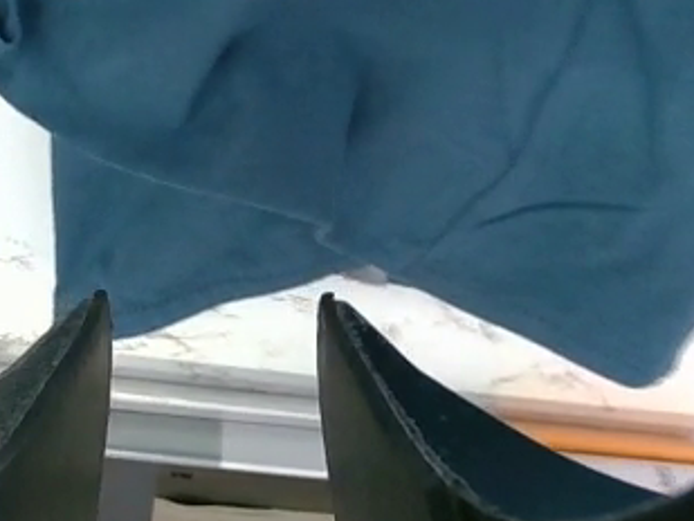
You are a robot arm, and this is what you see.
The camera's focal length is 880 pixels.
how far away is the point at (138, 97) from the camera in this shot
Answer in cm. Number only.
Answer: 21.9
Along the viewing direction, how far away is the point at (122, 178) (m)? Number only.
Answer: 0.244
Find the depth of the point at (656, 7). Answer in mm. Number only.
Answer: 218
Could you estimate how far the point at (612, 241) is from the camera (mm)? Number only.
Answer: 282
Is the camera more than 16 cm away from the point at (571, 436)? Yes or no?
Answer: Yes.
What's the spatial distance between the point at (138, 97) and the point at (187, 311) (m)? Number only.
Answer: 0.077
